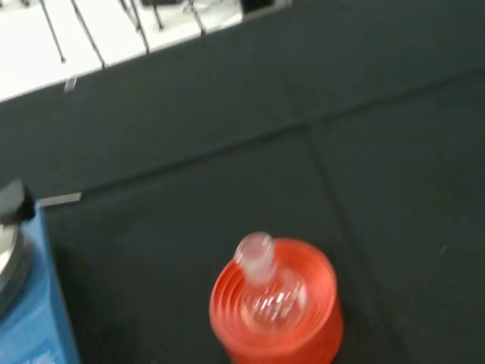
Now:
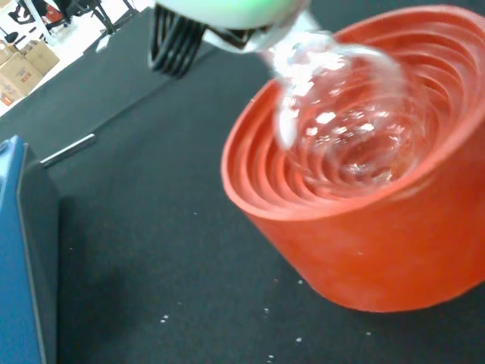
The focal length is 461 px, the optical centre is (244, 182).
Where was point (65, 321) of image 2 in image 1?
[79, 348]
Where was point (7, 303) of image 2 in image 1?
[66, 342]
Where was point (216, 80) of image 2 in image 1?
[185, 187]
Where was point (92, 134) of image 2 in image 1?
[80, 193]
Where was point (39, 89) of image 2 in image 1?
[2, 104]
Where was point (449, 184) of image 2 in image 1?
[306, 344]
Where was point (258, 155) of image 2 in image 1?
[227, 293]
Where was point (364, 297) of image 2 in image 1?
out of view
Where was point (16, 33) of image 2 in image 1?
out of view
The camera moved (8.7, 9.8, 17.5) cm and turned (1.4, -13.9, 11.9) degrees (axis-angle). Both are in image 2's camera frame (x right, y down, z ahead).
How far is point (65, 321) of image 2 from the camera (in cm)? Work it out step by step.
Same point in image 1: (79, 348)
Lens distortion: small
Without the rotation = (79, 348) rotated by (-1.4, 13.9, -11.9) degrees = (232, 371)
Shift in x = 232 - 65 = 167 px
Pixels from centre = 232 - 244 = -12 px
Depth = (focal length * move right - pixels from centre * move ahead) / shift = (461 * 8.7 - (-12) * 17.5) / 167 = (4010.7 - (-210)) / 167 = 4220.7 / 167 = 25.3 cm
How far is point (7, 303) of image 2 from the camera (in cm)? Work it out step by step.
Same point in image 1: (66, 342)
Lens distortion: small
Without the rotation = (66, 342) rotated by (-1.4, 13.9, -11.9) degrees = (219, 367)
Shift in x = 219 - 7 = 212 px
Pixels from centre = 219 - 244 = -25 px
Depth = (focal length * move right - pixels from centre * move ahead) / shift = (461 * 8.7 - (-25) * 17.5) / 212 = (4010.7 - (-437.5)) / 212 = 4448.2 / 212 = 21.0 cm
